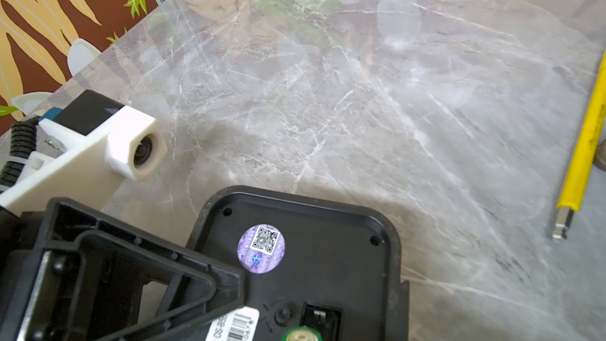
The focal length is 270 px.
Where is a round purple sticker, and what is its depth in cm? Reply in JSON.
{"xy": [260, 245], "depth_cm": 14.0}
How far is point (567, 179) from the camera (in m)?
0.153
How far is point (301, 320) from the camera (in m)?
0.117
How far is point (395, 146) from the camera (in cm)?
20.4
